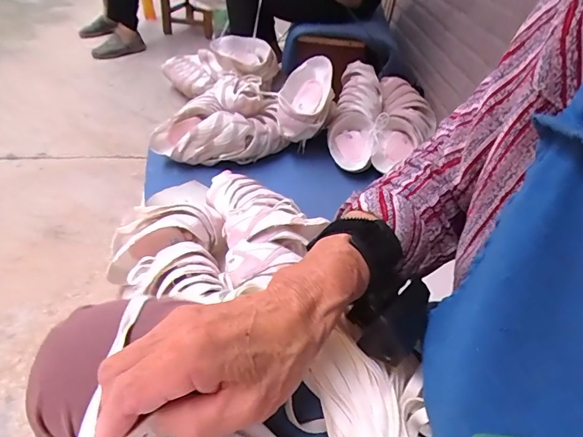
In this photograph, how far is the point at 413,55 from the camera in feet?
4.954

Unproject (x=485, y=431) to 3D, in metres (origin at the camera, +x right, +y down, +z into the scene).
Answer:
(0.092, 0.102, 0.198)

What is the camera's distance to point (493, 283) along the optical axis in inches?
8.30

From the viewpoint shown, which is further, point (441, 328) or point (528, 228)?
point (441, 328)

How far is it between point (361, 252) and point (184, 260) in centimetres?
60.3

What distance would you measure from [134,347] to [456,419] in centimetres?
17.0

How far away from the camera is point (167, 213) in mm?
921

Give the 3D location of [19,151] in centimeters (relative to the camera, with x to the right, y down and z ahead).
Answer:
(-91.7, -22.5, 140.4)

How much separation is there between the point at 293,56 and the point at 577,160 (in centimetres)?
148.9

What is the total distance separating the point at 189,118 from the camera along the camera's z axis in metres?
1.291

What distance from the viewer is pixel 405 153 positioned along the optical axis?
1270 mm

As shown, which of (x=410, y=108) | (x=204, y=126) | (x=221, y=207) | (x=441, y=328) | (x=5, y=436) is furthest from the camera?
(x=410, y=108)

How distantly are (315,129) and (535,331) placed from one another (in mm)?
1142

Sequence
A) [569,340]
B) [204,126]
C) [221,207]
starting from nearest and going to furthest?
[569,340] → [221,207] → [204,126]

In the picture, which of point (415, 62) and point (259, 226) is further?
point (415, 62)

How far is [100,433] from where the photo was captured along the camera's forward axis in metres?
0.202

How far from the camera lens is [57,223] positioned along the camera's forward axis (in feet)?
3.662

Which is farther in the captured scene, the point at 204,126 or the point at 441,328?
the point at 204,126

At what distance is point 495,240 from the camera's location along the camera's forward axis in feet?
0.763

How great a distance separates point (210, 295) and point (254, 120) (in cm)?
72.2

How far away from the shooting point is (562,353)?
0.171m

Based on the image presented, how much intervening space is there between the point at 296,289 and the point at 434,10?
5.268 feet

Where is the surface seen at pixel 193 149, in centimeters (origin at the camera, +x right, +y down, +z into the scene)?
(-29.2, -20.6, 123.8)
